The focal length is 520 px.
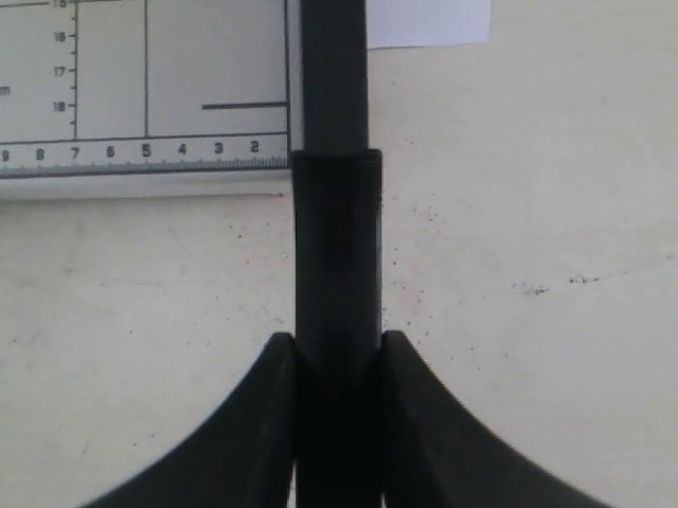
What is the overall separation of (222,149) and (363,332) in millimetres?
63

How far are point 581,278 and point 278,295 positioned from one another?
0.307ft

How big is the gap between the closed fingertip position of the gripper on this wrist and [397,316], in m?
0.049

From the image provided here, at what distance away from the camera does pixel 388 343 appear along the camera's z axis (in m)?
0.106

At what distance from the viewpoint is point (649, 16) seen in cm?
16.0

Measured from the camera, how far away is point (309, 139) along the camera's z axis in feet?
0.333

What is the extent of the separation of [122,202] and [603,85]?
0.512 feet

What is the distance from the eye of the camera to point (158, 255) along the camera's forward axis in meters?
0.171

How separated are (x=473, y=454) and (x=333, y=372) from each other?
0.034 metres

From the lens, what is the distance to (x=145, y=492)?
6.0 cm

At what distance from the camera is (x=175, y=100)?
133 mm

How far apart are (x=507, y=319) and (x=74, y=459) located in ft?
0.481

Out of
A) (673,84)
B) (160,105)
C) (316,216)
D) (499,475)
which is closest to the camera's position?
(499,475)

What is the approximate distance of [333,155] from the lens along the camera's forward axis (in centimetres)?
10.1

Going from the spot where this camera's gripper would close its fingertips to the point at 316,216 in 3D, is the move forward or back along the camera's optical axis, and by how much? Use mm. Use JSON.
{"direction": "back", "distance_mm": 20}

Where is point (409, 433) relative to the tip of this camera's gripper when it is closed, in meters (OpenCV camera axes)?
(0.011, -0.002, -0.044)

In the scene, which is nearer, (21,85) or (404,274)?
(21,85)

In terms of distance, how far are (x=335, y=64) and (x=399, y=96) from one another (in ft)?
0.215

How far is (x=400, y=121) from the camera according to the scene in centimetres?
16.6

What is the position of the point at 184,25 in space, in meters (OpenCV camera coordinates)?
(-0.039, -0.052, 0.133)

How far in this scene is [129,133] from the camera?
0.135 m

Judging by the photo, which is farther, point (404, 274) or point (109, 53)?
point (404, 274)

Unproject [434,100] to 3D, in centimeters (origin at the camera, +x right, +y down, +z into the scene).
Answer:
(3.1, -4.1, 16.5)

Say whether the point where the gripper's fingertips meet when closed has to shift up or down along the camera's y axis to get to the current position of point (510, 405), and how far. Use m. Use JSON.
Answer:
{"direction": "down", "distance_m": 0.021}

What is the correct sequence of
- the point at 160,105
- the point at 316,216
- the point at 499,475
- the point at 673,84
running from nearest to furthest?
the point at 499,475 < the point at 316,216 < the point at 160,105 < the point at 673,84

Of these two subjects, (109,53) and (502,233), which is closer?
(109,53)

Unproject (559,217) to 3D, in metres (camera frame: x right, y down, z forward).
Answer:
(0.068, -0.004, 0.161)
